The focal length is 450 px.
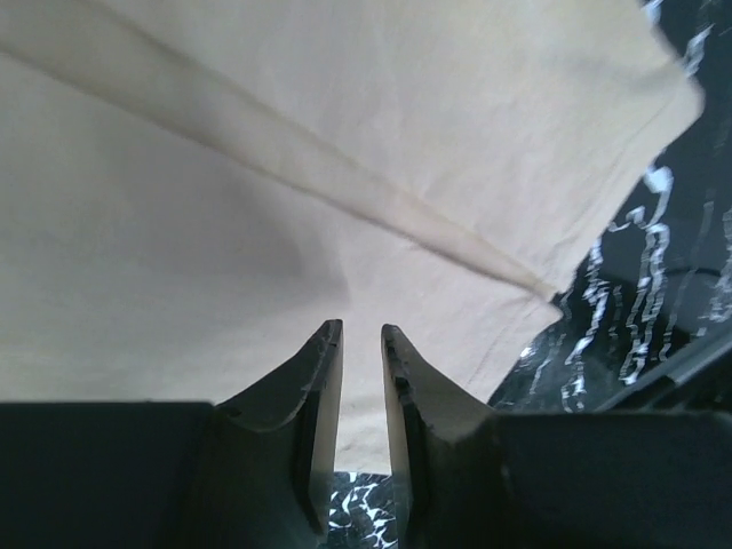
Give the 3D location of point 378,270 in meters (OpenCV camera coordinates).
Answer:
(0.004, -0.003, 0.173)

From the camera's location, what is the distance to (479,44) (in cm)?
15.2

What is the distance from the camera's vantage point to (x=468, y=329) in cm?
21.3

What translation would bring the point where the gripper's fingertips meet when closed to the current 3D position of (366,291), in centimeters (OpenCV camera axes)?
(0.1, -1.4, 2.6)

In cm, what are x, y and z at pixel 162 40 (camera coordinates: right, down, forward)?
(-5.0, -5.8, 10.8)

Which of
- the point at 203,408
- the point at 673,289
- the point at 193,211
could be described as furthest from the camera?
the point at 673,289

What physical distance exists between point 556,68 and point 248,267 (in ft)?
0.458

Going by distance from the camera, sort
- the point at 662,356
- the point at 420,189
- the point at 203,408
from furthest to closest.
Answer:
the point at 662,356 > the point at 420,189 > the point at 203,408

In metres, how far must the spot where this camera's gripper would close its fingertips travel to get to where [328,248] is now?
0.034

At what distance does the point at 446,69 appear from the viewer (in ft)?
0.494

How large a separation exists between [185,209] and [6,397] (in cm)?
7.6

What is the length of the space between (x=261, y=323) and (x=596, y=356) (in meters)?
0.236

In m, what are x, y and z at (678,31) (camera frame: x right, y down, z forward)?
(0.139, -0.110, 0.197)

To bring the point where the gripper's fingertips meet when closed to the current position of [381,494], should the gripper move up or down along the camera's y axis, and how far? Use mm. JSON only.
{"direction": "down", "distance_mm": 101}

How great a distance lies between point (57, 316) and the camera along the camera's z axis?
12.6 cm

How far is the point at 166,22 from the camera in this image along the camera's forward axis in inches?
4.21

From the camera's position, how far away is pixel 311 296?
0.539ft

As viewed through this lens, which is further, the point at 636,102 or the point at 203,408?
the point at 636,102

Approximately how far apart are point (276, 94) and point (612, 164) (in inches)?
6.61

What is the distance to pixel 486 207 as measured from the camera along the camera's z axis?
0.607 ft

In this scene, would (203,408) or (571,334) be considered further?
(571,334)

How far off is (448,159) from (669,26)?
0.407ft

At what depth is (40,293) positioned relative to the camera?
0.398 feet

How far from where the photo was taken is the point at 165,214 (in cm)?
12.8

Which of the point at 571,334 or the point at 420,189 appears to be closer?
the point at 420,189

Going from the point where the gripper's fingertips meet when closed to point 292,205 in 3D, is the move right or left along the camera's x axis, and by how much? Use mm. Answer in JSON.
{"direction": "left", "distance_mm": 23}

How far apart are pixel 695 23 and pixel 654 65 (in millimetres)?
27
